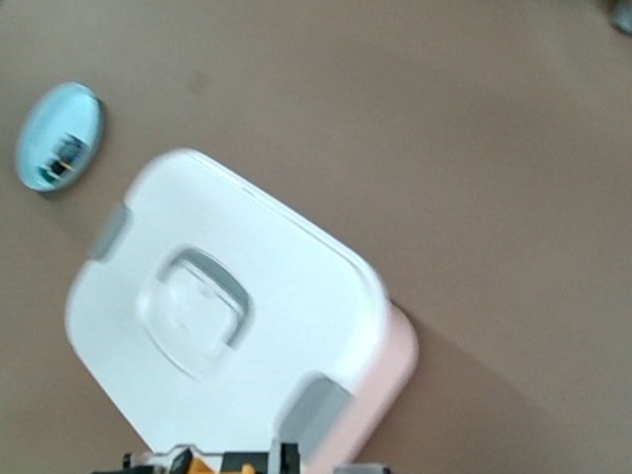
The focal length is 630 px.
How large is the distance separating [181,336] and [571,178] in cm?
37.9

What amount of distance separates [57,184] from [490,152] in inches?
26.24

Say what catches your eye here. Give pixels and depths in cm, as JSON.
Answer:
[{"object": "box", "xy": [218, 307], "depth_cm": 53.0}]

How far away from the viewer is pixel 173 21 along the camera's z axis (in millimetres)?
967

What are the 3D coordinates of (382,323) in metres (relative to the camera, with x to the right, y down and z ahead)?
(0.049, 0.064, 0.461)

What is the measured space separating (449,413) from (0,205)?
0.854 meters

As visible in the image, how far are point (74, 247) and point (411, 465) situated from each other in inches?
23.65

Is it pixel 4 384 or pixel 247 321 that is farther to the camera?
pixel 4 384

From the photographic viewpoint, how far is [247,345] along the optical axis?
50.3 centimetres

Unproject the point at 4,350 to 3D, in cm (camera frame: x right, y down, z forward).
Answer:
(-47.6, 17.3, 92.7)

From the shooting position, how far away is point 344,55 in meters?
0.765

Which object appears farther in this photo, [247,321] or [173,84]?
[173,84]

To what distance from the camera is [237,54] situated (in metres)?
0.866

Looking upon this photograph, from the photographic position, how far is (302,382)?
18.38 inches

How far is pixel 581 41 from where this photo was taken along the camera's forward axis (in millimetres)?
615

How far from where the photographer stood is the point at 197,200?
0.585 meters

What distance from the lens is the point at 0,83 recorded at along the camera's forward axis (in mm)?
1195

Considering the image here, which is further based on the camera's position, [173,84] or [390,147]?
[173,84]
